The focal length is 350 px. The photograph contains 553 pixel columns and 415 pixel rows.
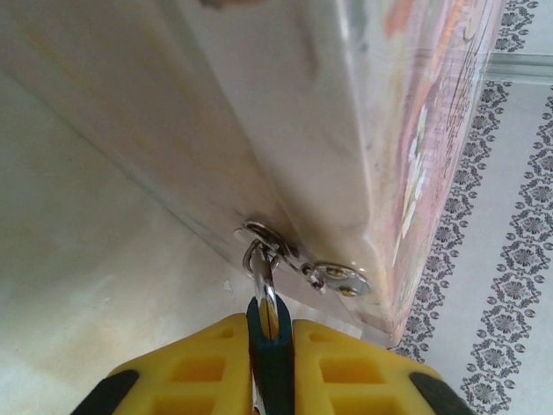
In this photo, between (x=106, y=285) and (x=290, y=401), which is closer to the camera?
(x=290, y=401)

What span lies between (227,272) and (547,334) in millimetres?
622

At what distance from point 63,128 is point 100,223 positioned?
1.24 inches

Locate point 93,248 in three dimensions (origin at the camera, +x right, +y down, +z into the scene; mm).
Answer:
(-58, 13, 109)

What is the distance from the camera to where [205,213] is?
116 millimetres

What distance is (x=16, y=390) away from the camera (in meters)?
0.099

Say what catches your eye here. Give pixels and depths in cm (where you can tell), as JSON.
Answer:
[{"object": "blue padlock", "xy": [272, 346], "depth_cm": 7.9}, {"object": "metal hasp", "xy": [304, 265]}, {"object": "pink tin", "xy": [346, 128]}]

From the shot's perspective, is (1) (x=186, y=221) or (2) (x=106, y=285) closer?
(2) (x=106, y=285)

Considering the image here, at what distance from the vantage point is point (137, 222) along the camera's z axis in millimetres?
121

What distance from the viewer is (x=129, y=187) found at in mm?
114

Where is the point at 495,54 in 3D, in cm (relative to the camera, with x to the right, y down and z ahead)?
(43.3, -30.2, 68.7)

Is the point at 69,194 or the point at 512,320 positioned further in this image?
the point at 512,320

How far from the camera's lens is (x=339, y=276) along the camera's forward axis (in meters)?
0.088

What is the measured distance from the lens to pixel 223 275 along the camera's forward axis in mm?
178

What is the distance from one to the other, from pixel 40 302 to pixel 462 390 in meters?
0.676

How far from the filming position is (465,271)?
24.75 inches

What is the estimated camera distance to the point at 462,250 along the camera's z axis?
0.640m

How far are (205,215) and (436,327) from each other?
62.9 centimetres
